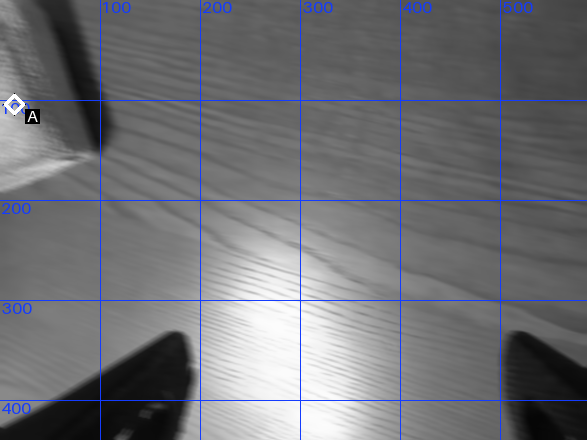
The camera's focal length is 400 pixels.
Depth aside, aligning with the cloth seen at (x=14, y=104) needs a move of 20.9 centimetres to the left and 3.3 centimetres up.
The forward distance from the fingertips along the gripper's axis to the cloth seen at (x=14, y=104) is 18.5 centimetres.
